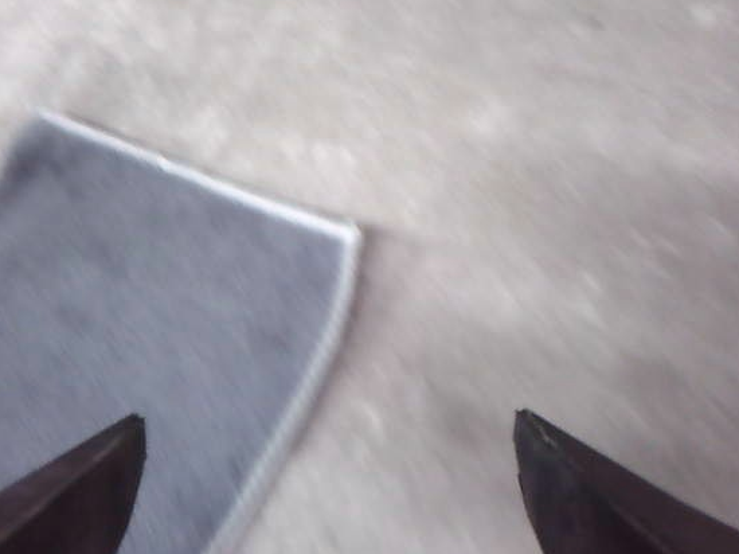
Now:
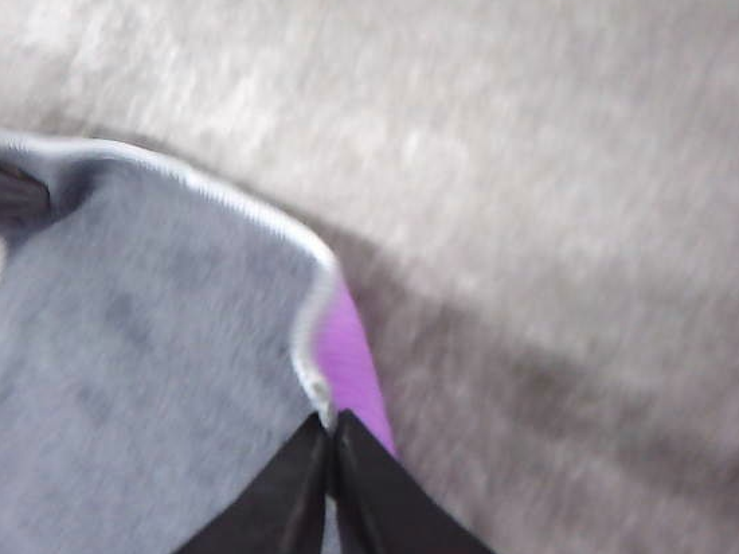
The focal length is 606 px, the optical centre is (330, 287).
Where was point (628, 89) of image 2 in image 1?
[433, 131]
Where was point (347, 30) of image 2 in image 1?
[282, 87]
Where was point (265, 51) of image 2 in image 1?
[225, 93]
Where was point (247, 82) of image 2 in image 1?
[211, 110]
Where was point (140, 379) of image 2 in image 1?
[115, 295]
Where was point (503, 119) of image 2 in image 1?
[372, 142]
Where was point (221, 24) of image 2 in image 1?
[191, 73]
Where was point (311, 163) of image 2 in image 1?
[255, 160]
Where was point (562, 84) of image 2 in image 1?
[402, 126]
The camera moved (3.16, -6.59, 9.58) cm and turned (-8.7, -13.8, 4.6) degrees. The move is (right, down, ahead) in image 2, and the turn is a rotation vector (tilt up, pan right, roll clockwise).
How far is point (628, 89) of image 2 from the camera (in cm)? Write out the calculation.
Same point in image 1: (433, 131)
Lens distortion: small
Corrected for the turn = (433, 131) rotated by (8.7, 13.8, -4.6) degrees = (585, -4)
Disparity in y = -4 - 89 = -93 px
Pixels from centre = -4 - 287 = -291 px
Depth = (focal length * move down - pixels from centre * move ahead) / disparity = (606 * (-6.59) - (-291) * 9.58) / (-93) = (-3993.54 - (-2787.78)) / (-93) = -1205.76 / (-93) = 13.0 cm
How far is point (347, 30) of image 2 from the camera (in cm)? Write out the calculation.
Same point in image 1: (282, 87)
Lens distortion: small
Corrected for the turn = (282, 87) rotated by (8.7, 13.8, -4.6) degrees = (410, -25)
Disparity in x = 410 - 347 = 63 px
Pixels from centre = 410 - 330 = 80 px
Depth = (focal length * move right - pixels from centre * move ahead) / disparity = (606 * 3.16 - 80 * 9.58) / 63 = (1914.96 - 766.4) / 63 = 1148.56 / 63 = 18.2 cm
